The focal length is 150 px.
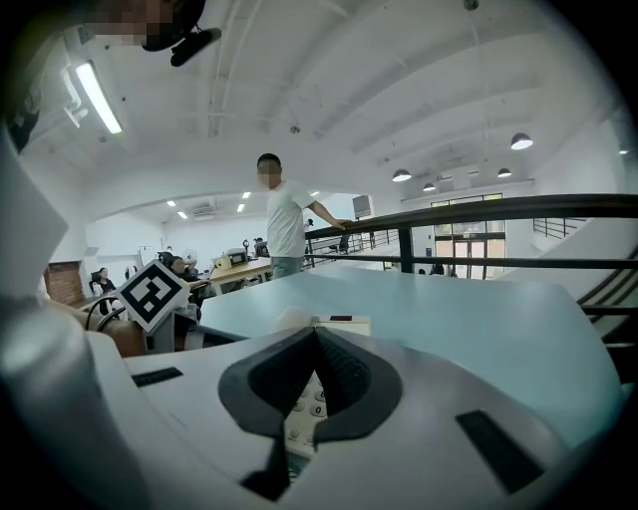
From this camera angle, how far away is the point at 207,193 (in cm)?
252.5

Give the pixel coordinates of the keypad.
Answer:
(301, 407)

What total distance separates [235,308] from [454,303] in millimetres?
741

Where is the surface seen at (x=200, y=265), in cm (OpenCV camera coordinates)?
(-488.6, 51.1, 524.1)

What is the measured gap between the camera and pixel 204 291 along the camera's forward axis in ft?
5.178

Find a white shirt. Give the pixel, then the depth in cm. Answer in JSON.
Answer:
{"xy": [284, 224], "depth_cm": 123.4}

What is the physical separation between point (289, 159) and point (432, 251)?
21.158 feet

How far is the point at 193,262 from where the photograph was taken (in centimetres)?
178.0

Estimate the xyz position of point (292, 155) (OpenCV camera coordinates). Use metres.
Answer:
(-0.678, -2.433, 3.350)

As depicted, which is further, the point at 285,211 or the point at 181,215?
the point at 181,215

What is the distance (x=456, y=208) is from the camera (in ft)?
1.531

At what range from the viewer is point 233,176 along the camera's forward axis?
9.012ft

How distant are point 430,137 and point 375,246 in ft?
12.918

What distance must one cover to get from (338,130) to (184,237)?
21.368 feet

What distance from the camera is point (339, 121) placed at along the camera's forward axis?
9.482 feet

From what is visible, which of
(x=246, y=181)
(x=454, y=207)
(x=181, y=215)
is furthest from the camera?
(x=181, y=215)

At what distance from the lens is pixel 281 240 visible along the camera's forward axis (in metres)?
1.254

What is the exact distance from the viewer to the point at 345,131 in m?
3.327

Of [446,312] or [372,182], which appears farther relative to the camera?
[372,182]
